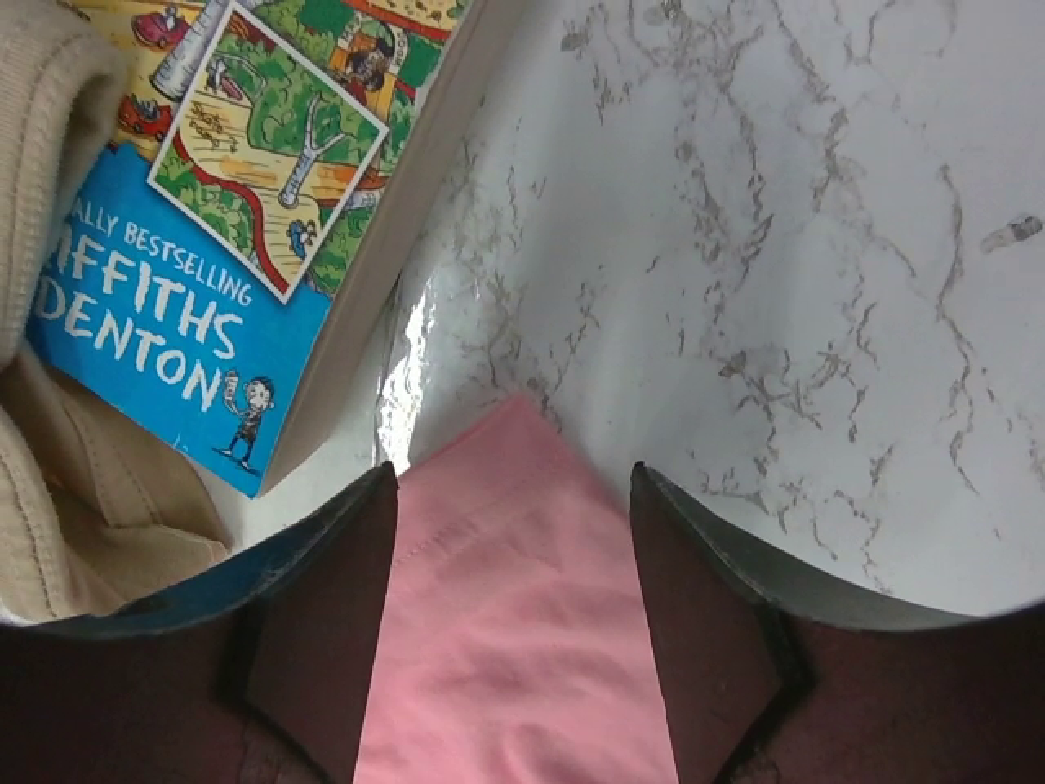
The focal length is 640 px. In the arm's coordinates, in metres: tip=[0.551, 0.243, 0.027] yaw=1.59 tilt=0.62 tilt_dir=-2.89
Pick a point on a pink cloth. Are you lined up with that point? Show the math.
Pink cloth: at (516, 677)
Where the gripper would land, going straight down: (516, 470)
Gap right in the picture ≈ 0.000 m
Gap up in the picture ≈ -0.063 m
Picture right, in the arm's axes = (cos(yaw), sin(yaw)) = (cos(1.59), sin(1.59)) = (-0.019, 1.000)
Picture up, in the arm's axes = (-sin(yaw), cos(yaw)) = (-1.000, -0.019)
Move = gap right × picture right + gap up × picture up = 0.000 × (-0.019, 1.000) + (-0.063) × (-1.000, -0.019) = (0.063, 0.001) m
New position = tip + move = (0.551, 0.243) + (0.063, 0.001) = (0.614, 0.244) m
Distance to move = √(0.063² + 0.001²) = 0.063 m
Lined up (within 0.02 m)? 0.063 ≥ 0.02, so no
